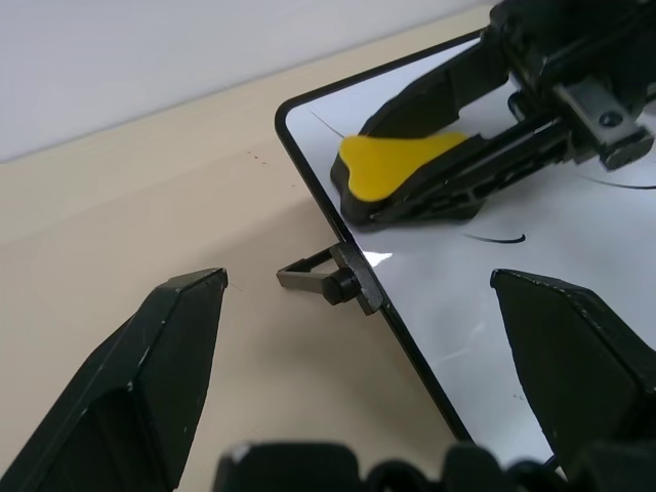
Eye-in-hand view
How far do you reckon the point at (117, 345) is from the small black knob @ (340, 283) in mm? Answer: 112mm
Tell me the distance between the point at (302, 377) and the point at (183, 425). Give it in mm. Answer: 166mm
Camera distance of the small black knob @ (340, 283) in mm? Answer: 170mm
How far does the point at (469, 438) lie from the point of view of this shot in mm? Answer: 165mm
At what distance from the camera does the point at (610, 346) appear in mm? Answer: 66mm
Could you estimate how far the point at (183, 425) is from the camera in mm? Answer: 74mm
